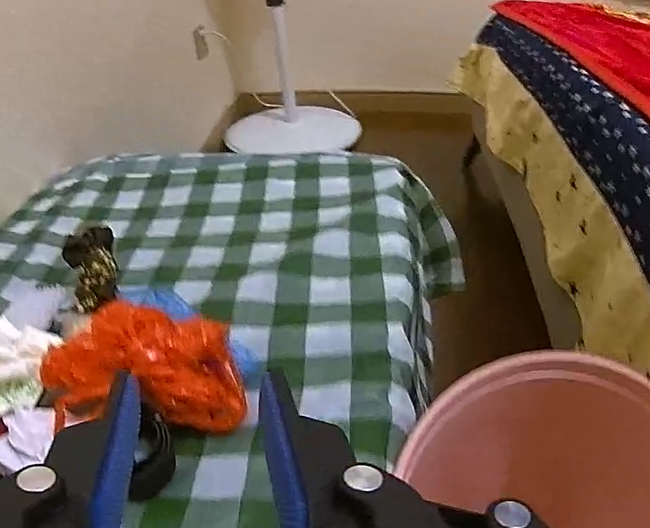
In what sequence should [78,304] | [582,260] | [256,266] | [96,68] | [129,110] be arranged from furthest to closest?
[129,110] → [96,68] → [582,260] → [256,266] → [78,304]

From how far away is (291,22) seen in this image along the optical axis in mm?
1431

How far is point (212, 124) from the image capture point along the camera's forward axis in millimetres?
1360

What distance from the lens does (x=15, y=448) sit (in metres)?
0.246

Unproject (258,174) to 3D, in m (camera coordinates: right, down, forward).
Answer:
(-0.075, -0.102, 0.567)

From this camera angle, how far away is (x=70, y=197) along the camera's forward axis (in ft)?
1.846

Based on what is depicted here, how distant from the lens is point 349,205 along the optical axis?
50.7 cm

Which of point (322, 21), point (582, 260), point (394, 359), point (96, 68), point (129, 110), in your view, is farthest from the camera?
point (322, 21)

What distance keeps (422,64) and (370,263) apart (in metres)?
1.269

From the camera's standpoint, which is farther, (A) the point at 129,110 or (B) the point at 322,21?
(B) the point at 322,21

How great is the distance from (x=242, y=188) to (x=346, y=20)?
3.631 feet

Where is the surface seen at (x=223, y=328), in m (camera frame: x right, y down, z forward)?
(-0.065, 0.042, 0.317)

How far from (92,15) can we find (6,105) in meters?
0.287

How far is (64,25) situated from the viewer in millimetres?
639

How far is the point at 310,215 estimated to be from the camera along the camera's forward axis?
19.90 inches

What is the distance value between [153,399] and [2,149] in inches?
17.53

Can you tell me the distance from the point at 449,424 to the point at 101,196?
467 mm

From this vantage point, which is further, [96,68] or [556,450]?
[96,68]

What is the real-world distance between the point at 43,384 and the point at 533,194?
0.687 m

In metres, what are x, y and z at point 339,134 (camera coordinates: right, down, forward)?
(0.049, -0.357, 1.379)

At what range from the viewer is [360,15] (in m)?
1.410

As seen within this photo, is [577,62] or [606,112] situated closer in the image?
[606,112]

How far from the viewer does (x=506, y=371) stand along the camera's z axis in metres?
0.350
